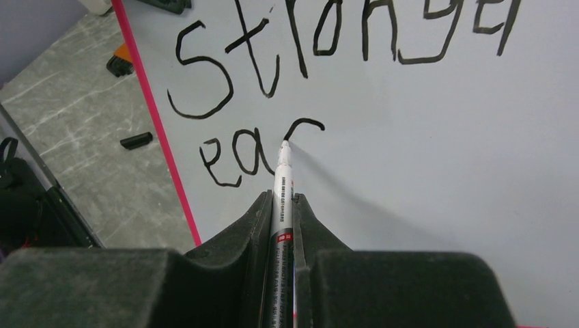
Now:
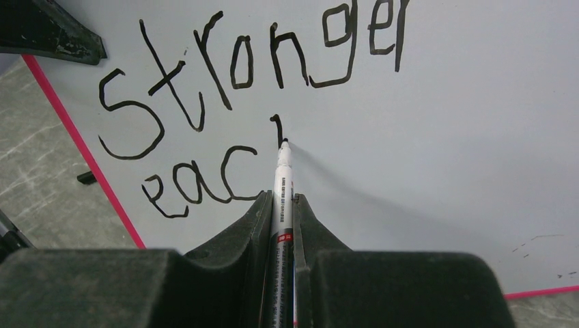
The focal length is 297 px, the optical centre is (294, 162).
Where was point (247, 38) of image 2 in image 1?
[339, 1]
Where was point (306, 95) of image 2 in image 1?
[390, 71]
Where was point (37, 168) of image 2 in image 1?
[83, 129]
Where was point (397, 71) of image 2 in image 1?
[498, 55]
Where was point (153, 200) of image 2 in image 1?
[208, 165]
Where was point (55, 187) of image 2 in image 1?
[98, 149]
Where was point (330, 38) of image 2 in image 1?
[431, 9]
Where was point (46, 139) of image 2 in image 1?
[94, 102]
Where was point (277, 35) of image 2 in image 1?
[373, 0]
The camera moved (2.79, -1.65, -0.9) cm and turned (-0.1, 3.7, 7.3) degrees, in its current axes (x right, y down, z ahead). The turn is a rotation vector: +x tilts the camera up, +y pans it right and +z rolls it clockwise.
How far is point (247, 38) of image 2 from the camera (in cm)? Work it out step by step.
Same point in image 1: (339, 1)
Lens distortion: small
Corrected for the turn = (339, 1) rotated by (0.1, -3.7, -7.3) degrees = (299, -2)
Disparity in x = 299 - 247 = 52 px
Pixels from centre = 299 - 294 = 5 px
Depth = (focal length * move right - pixels from centre * move ahead) / disparity = (297 * 2.79 - 5 * (-0.9)) / 52 = (828.63 - (-4.5)) / 52 = 833.13 / 52 = 16.0 cm
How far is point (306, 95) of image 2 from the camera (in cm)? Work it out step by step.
Same point in image 1: (390, 71)
Lens distortion: small
Corrected for the turn = (390, 71) rotated by (0.1, -3.7, -7.3) degrees = (357, 62)
Disparity in x = 357 - 306 = 51 px
Pixels from centre = 357 - 294 = 63 px
Depth = (focal length * move right - pixels from centre * move ahead) / disparity = (297 * 2.79 - 63 * (-0.9)) / 51 = (828.63 - (-56.7)) / 51 = 885.33 / 51 = 17.4 cm
